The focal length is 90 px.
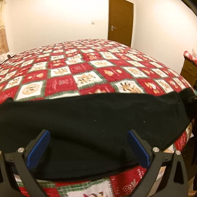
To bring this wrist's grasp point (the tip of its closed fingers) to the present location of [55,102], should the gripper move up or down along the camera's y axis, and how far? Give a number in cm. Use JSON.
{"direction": "up", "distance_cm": 3.5}

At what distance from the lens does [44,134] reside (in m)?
0.086

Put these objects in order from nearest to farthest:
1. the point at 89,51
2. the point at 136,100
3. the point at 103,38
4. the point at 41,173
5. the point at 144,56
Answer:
the point at 41,173
the point at 136,100
the point at 89,51
the point at 144,56
the point at 103,38

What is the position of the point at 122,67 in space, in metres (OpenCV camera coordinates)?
(0.099, -0.126, 0.351)

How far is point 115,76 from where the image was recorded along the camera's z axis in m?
0.282

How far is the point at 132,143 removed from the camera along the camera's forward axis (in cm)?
9.1

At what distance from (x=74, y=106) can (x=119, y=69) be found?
0.768 ft

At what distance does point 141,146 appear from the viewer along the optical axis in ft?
0.239

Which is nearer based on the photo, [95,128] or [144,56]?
[95,128]

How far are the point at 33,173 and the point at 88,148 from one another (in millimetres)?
88

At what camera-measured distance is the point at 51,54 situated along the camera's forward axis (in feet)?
1.707

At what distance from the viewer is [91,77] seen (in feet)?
0.900

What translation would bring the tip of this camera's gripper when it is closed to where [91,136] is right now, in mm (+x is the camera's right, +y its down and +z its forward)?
(6, 14, 0)

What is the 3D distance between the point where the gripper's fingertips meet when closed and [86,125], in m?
0.014

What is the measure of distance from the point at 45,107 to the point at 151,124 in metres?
0.202

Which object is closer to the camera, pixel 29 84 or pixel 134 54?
pixel 29 84

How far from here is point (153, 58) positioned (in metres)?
0.644

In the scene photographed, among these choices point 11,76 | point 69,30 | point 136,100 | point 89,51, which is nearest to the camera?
point 136,100

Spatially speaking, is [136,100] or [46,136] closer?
[46,136]

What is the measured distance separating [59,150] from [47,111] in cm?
7.2

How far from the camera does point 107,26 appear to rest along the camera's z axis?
2003mm

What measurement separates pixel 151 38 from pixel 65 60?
2.565 m

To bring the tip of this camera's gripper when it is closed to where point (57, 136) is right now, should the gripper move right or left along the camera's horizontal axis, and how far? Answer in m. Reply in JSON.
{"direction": "left", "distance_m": 0.043}

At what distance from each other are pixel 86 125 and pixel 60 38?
2322mm

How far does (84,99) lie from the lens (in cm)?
17.9

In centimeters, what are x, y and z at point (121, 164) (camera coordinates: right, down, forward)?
(3.5, 8.9, 10.1)

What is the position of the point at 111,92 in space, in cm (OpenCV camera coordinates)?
(2.9, -1.3, 20.7)
